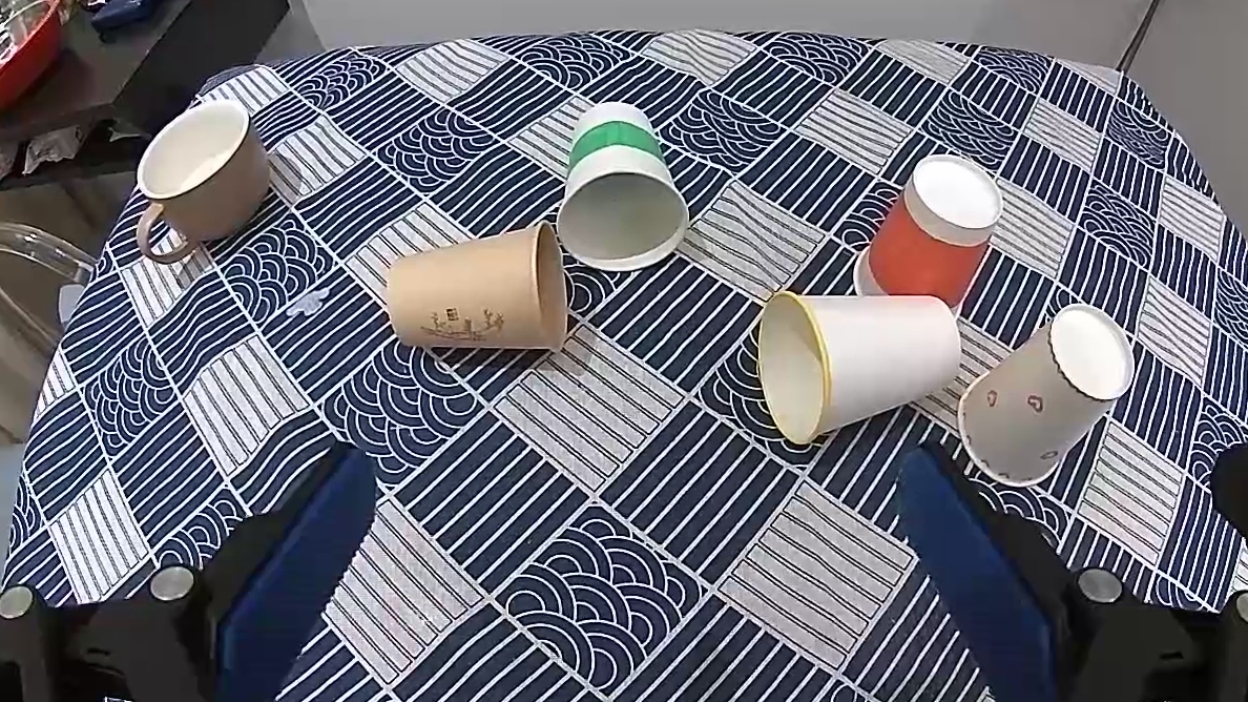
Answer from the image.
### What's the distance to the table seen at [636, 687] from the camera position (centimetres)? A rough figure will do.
I'd estimate 24 centimetres.

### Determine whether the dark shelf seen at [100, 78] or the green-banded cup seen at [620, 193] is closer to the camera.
I'd say the green-banded cup.

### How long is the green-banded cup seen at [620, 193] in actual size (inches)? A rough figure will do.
4 inches end to end.

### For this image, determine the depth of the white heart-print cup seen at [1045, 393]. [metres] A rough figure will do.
It's 0.25 metres away.

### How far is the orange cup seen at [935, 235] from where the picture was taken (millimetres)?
The orange cup seen at [935, 235] sits about 301 millimetres away.

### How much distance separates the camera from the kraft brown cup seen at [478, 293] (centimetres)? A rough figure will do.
Maybe 31 centimetres.

